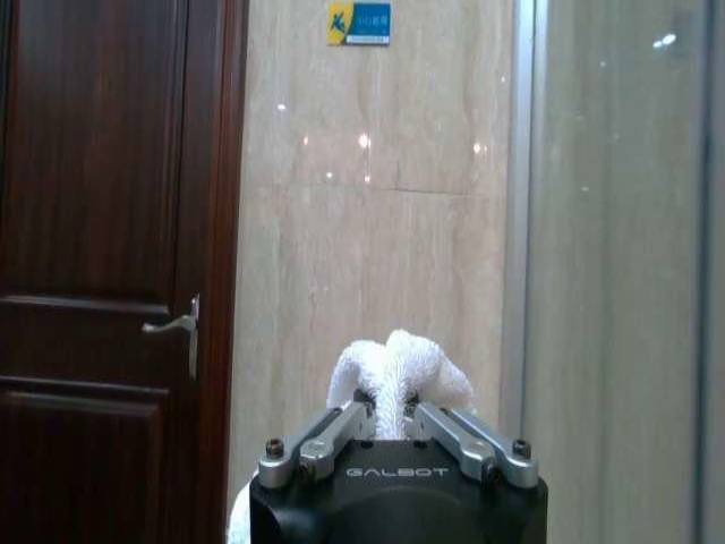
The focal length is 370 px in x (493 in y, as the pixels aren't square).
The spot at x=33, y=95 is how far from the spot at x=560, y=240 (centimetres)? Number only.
113
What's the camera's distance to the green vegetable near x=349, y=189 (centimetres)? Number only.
not in frame
